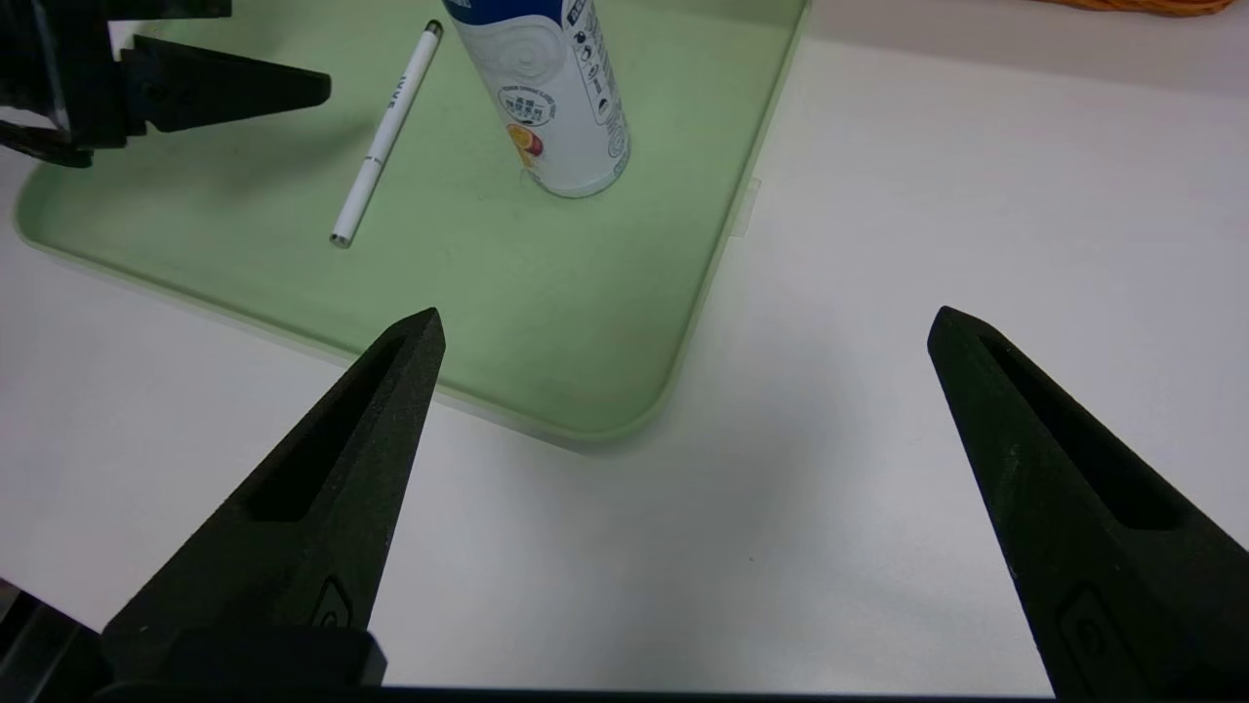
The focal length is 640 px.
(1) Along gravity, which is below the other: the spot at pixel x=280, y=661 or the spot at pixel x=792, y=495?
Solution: The spot at pixel x=792, y=495.
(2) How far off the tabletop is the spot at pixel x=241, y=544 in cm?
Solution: Approximately 18.7cm.
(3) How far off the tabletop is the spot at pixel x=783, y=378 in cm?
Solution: Approximately 0.0cm.
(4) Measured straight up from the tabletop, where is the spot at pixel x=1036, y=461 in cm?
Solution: Approximately 15.8cm.
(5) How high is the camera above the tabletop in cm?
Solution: Approximately 25.0cm.
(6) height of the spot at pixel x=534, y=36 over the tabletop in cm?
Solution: Approximately 9.8cm.
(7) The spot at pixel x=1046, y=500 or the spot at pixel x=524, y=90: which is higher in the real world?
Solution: The spot at pixel x=1046, y=500.
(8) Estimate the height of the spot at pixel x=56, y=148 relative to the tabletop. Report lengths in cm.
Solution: Approximately 9.9cm.
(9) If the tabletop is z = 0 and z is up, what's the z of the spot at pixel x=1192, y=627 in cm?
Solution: Approximately 17.6cm.
